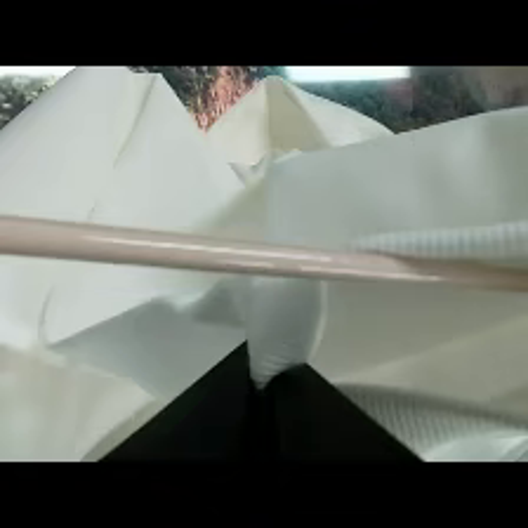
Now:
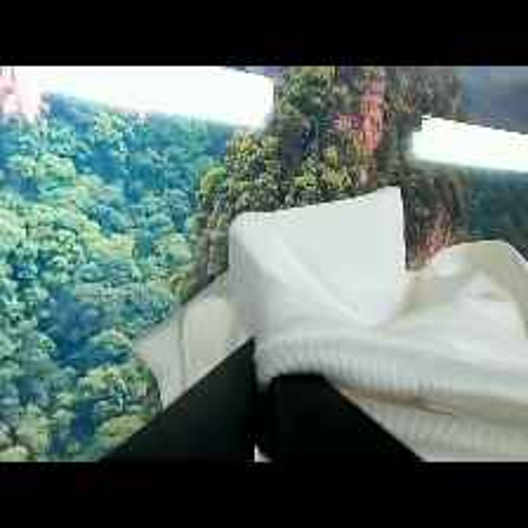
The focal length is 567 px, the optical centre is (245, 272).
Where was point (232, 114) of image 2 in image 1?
out of view
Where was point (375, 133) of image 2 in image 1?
out of view
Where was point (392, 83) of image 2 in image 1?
out of view
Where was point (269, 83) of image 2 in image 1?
out of view
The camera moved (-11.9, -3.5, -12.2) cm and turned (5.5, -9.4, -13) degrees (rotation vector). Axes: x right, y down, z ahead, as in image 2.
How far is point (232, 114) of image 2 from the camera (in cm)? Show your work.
Match in image 1: out of view, so can't triangulate
Depth by eye: about 37.8 cm
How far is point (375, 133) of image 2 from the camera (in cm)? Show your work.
Match in image 1: out of view, so can't triangulate
Depth by eye: about 43.4 cm
